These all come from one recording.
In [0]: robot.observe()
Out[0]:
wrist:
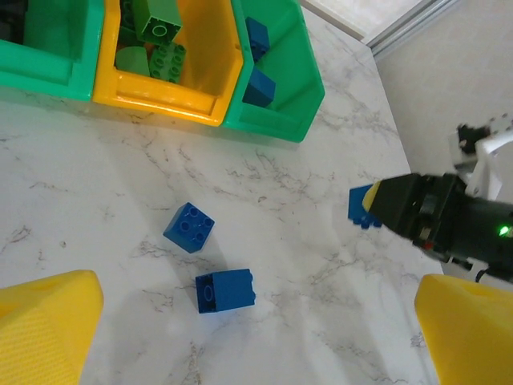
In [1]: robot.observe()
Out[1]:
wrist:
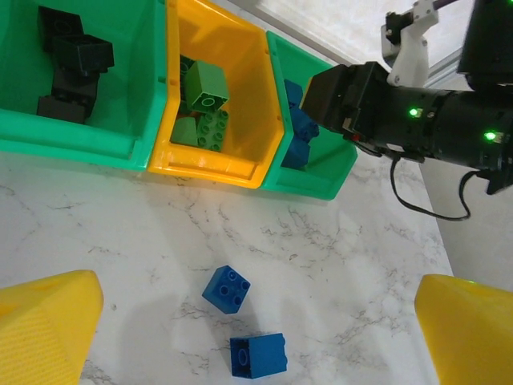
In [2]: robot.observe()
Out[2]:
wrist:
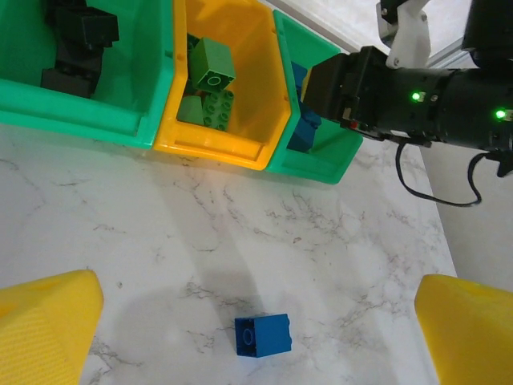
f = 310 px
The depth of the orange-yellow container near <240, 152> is 30.8 cm.
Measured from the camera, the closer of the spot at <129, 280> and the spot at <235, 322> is the spot at <129, 280>.
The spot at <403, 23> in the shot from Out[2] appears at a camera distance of 26.1 cm.
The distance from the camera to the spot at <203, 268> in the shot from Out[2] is 28.7 cm.
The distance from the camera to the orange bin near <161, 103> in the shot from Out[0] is 27.5 cm.
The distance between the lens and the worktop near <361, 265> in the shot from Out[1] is 44.3 cm.
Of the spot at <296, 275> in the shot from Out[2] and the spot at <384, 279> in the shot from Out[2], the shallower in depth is the spot at <296, 275> in the shot from Out[2].
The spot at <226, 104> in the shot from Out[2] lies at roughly 33.8 cm from the camera.
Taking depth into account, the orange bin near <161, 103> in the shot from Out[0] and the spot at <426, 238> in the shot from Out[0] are 25.5 cm apart.
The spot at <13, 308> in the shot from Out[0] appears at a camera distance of 7.1 cm.
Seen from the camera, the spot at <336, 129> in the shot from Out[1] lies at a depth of 29.5 cm.
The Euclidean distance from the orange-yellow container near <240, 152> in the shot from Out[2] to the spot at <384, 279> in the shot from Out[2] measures 29.6 cm.
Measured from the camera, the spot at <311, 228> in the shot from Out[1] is 40.8 cm away.
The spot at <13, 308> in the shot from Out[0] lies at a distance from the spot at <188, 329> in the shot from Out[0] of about 21.0 cm.
